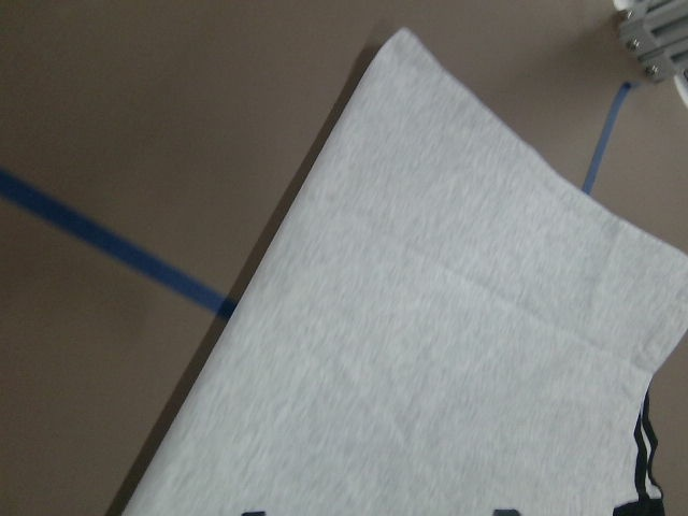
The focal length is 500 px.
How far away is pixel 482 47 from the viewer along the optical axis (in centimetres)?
34.8

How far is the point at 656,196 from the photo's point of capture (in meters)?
0.444

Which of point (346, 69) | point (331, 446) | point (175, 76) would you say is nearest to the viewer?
point (175, 76)

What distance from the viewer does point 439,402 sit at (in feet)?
0.987

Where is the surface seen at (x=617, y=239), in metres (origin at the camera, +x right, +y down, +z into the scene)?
(0.219, -0.018, 0.400)

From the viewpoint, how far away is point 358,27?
29.7 cm

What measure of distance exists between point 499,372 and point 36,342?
0.861ft

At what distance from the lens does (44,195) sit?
20.8 centimetres

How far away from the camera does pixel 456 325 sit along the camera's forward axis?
313mm

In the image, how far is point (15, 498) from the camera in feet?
0.635

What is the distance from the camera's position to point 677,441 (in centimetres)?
42.7

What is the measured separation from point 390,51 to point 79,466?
0.269 metres

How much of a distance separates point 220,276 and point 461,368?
16.2 cm

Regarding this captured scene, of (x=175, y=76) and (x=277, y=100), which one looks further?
(x=277, y=100)

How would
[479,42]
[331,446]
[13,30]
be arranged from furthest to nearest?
[479,42], [331,446], [13,30]

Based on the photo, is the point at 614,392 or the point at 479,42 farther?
the point at 614,392

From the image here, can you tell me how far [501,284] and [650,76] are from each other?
0.267 m

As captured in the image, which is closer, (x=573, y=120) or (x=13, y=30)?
(x=13, y=30)

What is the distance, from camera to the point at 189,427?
22.8 cm

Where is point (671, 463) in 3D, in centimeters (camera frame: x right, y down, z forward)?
(27.6, 17.1, 42.0)

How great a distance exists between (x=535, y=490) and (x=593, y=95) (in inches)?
12.18

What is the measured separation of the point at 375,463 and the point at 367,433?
1.8 cm

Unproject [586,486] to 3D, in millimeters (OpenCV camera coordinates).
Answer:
(176, 164, 362)
